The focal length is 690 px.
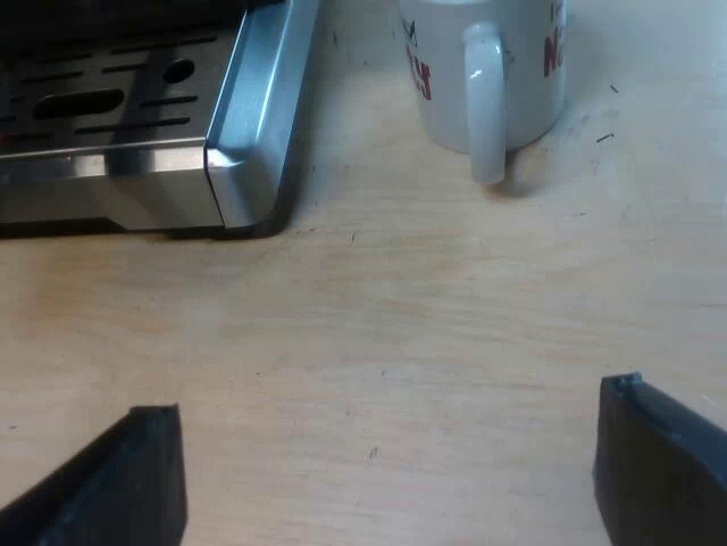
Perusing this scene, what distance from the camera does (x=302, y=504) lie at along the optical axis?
28.9cm

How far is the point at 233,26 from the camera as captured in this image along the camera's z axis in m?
0.392

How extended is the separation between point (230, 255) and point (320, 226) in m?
0.051

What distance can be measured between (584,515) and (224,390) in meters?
0.167

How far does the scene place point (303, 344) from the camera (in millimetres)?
332

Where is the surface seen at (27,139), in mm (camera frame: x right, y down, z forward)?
(-184, -78, 374)

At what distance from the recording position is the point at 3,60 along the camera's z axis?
0.422 metres

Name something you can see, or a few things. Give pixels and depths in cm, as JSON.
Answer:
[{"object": "white mug", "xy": [483, 68], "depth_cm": 29.6}]

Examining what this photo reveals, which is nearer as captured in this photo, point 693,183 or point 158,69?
point 693,183

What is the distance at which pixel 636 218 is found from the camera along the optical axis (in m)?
0.333

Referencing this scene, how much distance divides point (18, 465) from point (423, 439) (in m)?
0.191

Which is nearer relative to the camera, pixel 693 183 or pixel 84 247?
pixel 693 183

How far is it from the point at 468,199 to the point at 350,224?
2.49 inches

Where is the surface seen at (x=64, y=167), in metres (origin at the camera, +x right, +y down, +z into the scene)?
(-0.158, -0.060, 0.357)

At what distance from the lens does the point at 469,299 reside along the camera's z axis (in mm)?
327

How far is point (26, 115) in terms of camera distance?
38.5cm

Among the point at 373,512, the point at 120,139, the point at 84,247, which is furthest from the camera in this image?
the point at 84,247

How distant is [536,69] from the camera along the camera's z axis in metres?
0.335
